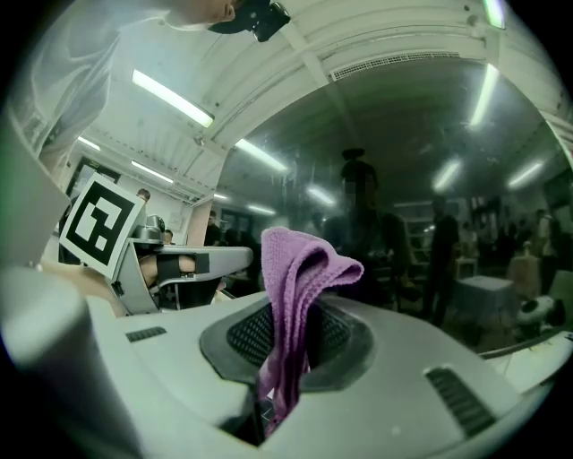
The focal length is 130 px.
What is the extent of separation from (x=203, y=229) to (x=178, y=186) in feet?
5.871

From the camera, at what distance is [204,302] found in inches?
6.06

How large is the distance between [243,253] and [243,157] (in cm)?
52.7

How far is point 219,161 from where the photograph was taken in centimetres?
247.5

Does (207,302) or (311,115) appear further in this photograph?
(311,115)

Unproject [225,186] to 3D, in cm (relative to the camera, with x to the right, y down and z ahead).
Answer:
(-31.2, -19.3, 58.5)

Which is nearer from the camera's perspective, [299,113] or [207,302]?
[207,302]

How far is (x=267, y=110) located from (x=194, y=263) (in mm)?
1973

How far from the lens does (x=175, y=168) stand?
273.0 cm

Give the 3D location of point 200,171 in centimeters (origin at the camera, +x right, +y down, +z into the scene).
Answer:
(-225.7, -138.3, 286.7)

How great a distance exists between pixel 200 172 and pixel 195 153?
0.749 meters

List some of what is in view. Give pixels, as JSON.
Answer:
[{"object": "reflective screen", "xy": [403, 178]}]

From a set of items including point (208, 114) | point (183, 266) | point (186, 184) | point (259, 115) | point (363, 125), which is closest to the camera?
point (183, 266)

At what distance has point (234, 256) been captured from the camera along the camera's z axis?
160mm

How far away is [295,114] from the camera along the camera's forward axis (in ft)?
1.286

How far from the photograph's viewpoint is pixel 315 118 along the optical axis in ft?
1.093

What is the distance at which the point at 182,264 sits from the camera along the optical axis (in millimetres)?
123

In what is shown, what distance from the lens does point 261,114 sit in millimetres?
1439
